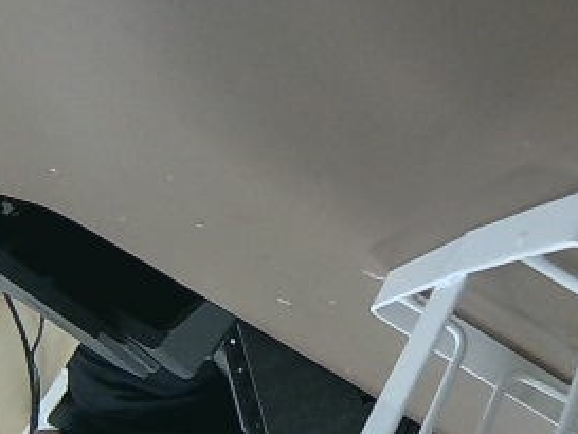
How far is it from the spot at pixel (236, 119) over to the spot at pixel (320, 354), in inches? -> About 8.9 inches.
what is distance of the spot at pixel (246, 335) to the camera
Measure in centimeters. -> 50.2 centimeters, roughly.
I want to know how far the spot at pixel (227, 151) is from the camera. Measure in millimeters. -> About 292 millimeters from the camera.
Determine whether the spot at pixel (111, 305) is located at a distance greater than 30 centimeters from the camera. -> yes
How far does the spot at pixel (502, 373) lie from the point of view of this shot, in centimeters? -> The camera is 31.5 centimeters from the spot at pixel (502, 373).
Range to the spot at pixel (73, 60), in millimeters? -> 291 millimeters.
